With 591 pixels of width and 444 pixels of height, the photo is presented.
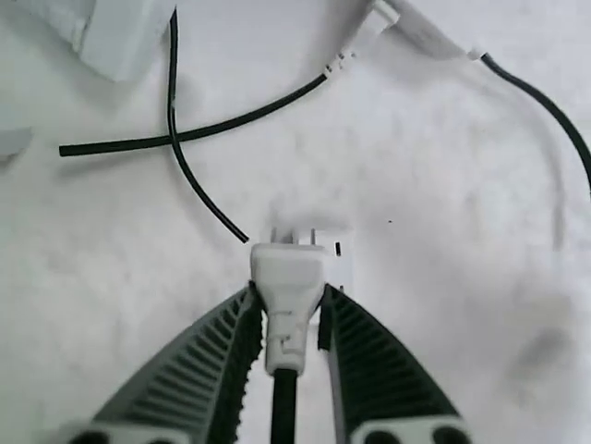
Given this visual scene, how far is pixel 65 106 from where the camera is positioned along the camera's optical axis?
0.20 metres

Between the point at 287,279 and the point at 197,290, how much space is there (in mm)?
110

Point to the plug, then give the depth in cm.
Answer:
(288, 278), 11.9 cm

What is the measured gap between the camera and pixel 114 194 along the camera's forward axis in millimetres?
205

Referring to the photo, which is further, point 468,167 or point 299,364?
point 468,167

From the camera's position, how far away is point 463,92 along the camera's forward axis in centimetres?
18.9

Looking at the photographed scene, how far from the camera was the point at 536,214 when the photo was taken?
208 mm

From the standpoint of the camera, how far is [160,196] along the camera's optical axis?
0.20 meters

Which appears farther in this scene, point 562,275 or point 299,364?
point 562,275

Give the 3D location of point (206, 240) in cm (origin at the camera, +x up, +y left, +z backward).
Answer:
(-1.1, 4.1, -21.0)

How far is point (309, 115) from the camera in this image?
0.19 metres

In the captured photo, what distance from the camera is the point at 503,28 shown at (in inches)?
7.08

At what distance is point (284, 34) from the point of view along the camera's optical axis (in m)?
0.19

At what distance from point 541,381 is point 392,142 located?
0.550 ft

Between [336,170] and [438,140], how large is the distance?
4.9 centimetres

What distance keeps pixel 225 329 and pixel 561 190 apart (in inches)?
7.23

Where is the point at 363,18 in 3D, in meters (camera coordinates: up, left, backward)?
(0.086, -0.032, -0.181)
